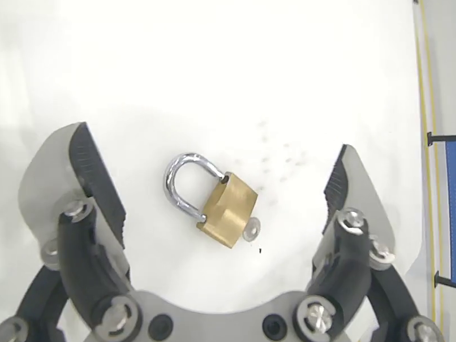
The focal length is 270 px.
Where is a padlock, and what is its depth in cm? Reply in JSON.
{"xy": [225, 218], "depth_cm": 18.3}
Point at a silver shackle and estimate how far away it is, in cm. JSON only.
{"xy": [187, 158], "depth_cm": 17.9}
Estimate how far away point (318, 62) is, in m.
0.28
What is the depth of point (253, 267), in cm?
22.6
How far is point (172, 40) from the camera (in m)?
0.18
